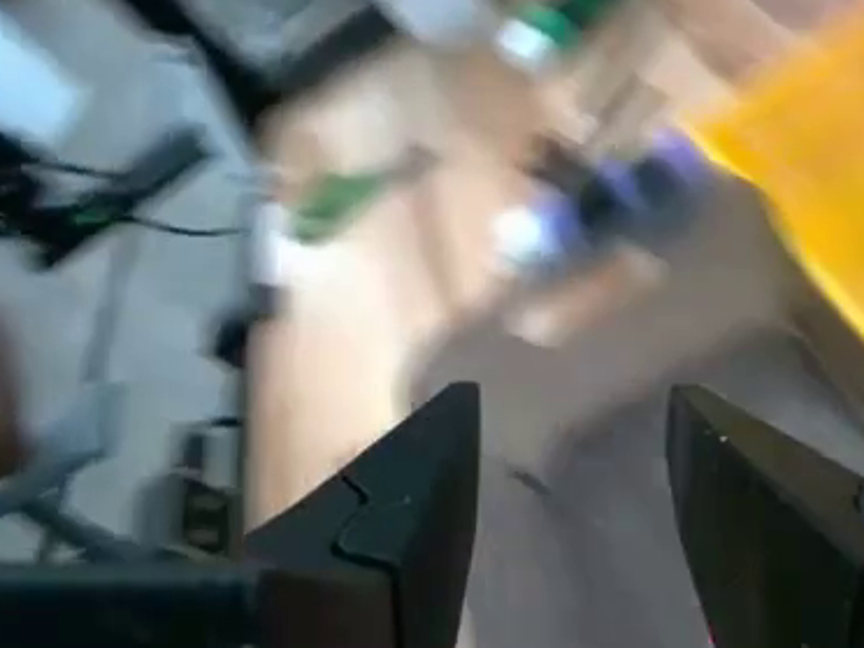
What planar move lines the claw up with the yellow tray near (834, 124), no forward motion?
A. 12.8 cm left, 0.7 cm up B. 12.8 cm right, 0.7 cm up
B
What's the approach distance from the fingertips to the yellow tray near (834, 124)?
A. 22.6 cm B. 4.8 cm C. 10.4 cm
A
